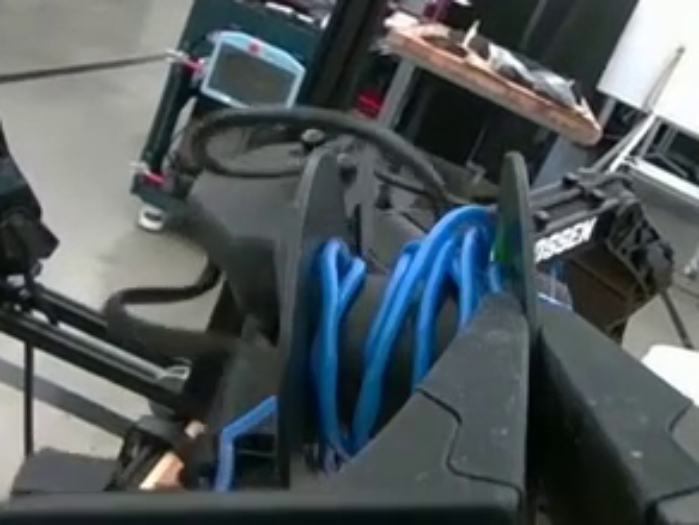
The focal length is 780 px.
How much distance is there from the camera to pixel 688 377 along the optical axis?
1.865m

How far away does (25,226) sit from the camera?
2.639 ft

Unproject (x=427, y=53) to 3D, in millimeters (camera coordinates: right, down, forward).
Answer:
(251, -663, 2412)

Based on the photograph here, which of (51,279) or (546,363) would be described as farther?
(51,279)

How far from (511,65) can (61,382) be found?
5.296 ft

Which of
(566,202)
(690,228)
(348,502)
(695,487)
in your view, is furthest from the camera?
(690,228)

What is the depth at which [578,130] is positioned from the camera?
2299 millimetres

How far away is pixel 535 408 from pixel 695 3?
4975 millimetres

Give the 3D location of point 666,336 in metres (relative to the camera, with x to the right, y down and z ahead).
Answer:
(1.673, 0.395, 3.931)

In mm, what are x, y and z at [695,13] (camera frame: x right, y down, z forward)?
(2095, -1504, 4349)

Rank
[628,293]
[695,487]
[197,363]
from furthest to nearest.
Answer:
[197,363], [628,293], [695,487]

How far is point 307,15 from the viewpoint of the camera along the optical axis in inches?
100.32

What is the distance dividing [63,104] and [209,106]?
118.5 centimetres

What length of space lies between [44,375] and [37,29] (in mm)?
2869

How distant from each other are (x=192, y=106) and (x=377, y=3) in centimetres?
213.9

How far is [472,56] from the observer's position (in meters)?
2.533

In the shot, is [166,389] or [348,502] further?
[166,389]

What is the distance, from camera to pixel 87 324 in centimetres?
87.4

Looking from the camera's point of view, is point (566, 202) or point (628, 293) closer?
point (566, 202)

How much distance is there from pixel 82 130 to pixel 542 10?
2438 mm

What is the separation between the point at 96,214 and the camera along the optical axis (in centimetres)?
278.8

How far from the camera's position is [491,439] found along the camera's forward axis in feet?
0.218

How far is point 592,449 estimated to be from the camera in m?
0.072
